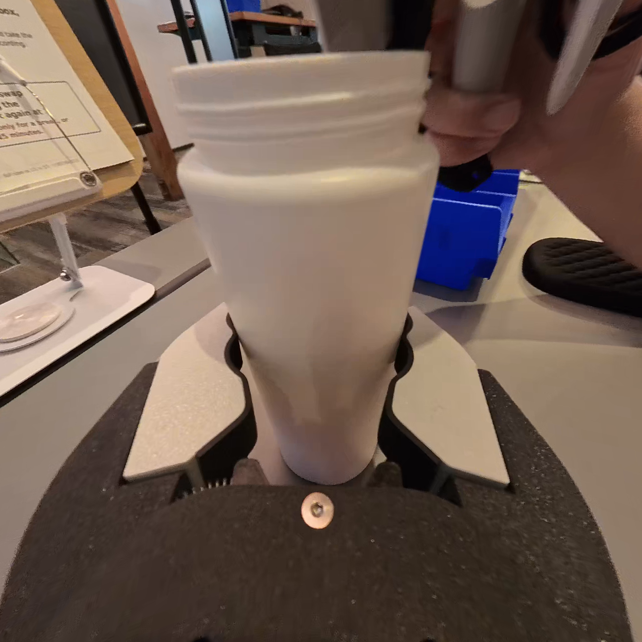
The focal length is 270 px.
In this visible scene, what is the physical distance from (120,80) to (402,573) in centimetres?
102.2

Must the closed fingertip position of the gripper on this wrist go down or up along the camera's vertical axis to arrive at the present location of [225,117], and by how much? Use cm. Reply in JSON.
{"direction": "up", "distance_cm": 2.9}

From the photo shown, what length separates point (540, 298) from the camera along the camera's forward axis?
0.302 metres

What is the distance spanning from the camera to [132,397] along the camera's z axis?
75 mm

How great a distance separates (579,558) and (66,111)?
0.396 metres

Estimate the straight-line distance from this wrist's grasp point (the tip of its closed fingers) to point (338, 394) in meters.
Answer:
0.056

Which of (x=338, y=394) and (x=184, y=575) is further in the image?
(x=338, y=394)

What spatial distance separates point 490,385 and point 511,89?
5.89 inches

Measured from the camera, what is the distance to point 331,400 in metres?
0.103

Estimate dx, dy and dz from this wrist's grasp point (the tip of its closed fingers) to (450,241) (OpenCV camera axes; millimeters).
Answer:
(136, -75, 135)

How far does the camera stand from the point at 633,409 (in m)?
0.204

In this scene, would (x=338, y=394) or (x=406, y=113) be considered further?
(x=338, y=394)

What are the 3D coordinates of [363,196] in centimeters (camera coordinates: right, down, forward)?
(0.9, -2.5, 5.5)

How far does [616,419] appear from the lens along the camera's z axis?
199mm

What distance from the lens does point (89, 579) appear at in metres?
0.044

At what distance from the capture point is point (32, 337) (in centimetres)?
28.1

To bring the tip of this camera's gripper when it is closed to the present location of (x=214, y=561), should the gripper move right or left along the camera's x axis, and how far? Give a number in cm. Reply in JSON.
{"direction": "left", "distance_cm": 1.6}

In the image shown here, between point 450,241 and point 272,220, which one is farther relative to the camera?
point 450,241

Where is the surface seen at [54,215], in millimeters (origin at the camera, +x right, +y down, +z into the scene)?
(-235, -93, 237)

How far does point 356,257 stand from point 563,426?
0.234m

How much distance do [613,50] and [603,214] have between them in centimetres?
14.9

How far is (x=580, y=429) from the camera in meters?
0.195

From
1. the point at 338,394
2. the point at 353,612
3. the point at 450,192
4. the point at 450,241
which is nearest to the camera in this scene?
the point at 353,612

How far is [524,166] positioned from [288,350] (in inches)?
7.47

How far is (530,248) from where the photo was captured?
35.0 cm

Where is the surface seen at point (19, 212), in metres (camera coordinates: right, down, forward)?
(-0.232, -0.084, 0.207)

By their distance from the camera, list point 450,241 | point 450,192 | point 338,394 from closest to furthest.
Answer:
1. point 338,394
2. point 450,241
3. point 450,192
